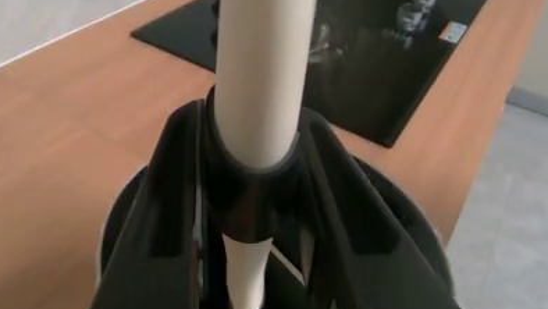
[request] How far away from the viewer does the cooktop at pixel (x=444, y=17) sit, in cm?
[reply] Roughly 75.5 cm.
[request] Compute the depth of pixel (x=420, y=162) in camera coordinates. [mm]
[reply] 492 mm.
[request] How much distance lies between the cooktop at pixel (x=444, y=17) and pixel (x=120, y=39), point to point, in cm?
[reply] Close to 51.1 cm.
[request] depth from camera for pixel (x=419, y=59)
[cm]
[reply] It's about 64.7 cm away.
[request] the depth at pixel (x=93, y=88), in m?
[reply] 0.526 m.
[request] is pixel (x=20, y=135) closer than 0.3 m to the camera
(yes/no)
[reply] no
